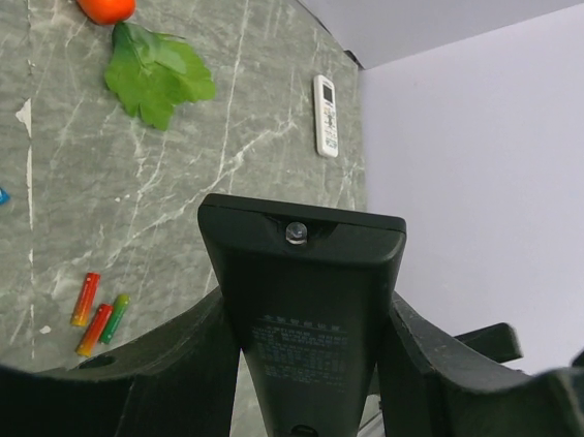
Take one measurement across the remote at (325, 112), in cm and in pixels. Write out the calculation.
Actual size ≈ 13.4 cm
Endpoints: (323, 75), (328, 156)
Size in pixels = √((328 − 323)² + (156 − 75)²) = 81 px
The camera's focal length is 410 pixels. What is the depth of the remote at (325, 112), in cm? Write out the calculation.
Distance = focal length × actual size / size in pixels = 410 × 13.4 / 81 = 67.8 cm
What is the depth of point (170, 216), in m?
0.407
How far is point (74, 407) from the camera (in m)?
0.048
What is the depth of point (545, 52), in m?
0.704
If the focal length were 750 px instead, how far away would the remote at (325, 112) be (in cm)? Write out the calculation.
Distance = focal length × actual size / size in pixels = 750 × 13.4 / 81 = 124.1 cm
